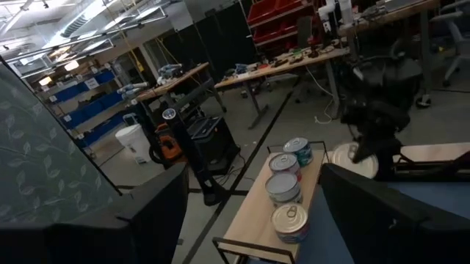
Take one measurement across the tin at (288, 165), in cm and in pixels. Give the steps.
True size ≈ 8.9 cm
Edges: (271, 160), (299, 168)
Apparent size = sqrt((299 - 271)^2 + (168 - 160)^2) = 29 px
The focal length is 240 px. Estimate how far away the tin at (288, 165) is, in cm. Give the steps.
Distance from the camera = focal length * true size / apparent size = 240 * 8.9 / 29 = 73.7 cm
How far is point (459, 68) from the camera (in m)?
2.794
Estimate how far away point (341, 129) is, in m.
2.610
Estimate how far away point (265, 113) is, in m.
3.835
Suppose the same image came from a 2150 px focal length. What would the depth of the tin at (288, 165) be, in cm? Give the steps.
Distance from the camera = focal length * true size / apparent size = 2150 * 8.9 / 29 = 659.8 cm
